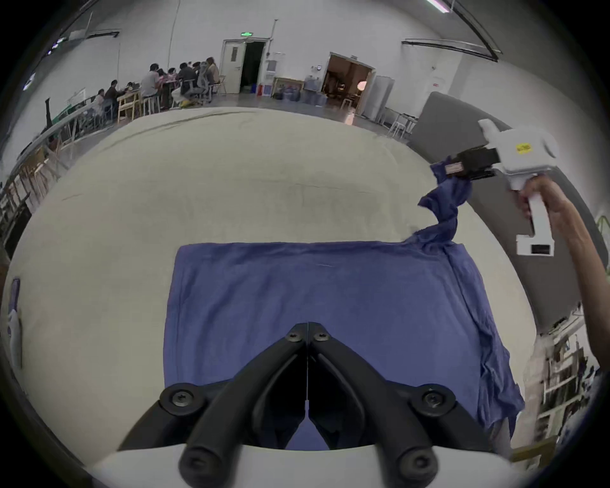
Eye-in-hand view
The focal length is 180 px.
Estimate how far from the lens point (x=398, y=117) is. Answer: 4655 millimeters
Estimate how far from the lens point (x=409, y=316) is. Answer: 223 millimeters
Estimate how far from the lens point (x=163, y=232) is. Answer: 223 millimeters
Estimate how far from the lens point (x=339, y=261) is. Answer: 260 millimeters
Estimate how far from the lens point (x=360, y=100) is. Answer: 5139 millimeters
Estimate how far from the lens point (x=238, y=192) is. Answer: 311 millimeters
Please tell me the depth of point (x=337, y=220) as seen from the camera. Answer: 319 millimeters
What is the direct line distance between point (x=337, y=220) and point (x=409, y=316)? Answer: 201 millimeters
